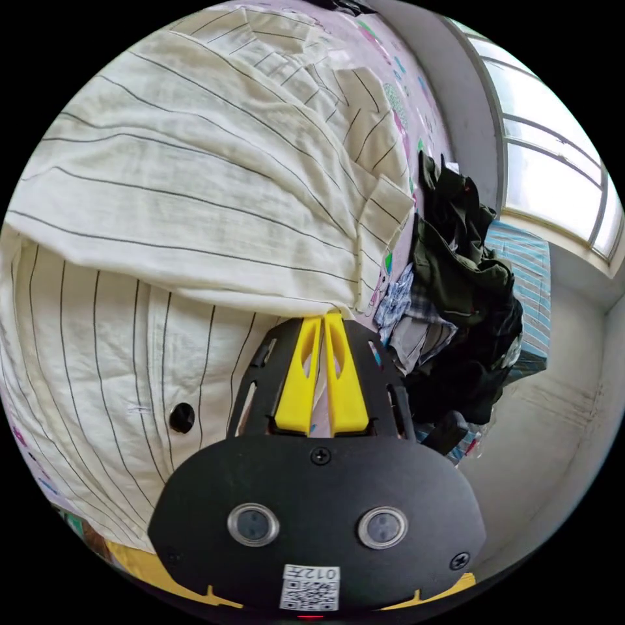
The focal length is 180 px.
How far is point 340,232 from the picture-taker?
165 mm

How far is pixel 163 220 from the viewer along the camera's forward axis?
2.71 inches

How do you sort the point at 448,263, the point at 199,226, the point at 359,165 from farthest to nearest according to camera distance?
the point at 448,263, the point at 359,165, the point at 199,226

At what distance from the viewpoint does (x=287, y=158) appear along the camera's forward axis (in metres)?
0.105

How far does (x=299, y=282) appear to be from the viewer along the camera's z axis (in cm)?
14.0

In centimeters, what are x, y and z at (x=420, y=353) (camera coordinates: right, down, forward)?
(32.5, 10.9, 50.4)

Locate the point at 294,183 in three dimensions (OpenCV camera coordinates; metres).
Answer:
(-0.015, -0.101, 0.115)

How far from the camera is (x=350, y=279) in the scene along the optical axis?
0.181 m

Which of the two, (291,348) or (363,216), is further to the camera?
(363,216)

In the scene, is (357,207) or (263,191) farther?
(357,207)

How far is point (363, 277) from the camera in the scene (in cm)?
18.8

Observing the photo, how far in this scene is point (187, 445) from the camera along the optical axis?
105mm

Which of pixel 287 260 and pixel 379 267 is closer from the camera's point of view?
pixel 287 260

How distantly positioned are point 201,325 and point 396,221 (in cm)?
22.0

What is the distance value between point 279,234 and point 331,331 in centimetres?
7.7

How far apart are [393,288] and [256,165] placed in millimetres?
328

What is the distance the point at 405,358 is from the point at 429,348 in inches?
5.25

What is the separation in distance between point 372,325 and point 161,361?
32.2 cm

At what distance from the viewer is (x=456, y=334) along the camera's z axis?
475 millimetres

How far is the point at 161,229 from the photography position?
6.9 centimetres

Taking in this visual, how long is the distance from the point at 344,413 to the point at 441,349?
58.9cm

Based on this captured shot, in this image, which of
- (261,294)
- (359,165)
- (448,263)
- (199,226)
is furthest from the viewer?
(448,263)

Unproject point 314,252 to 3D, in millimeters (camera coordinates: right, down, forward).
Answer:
(-1, -55, 148)
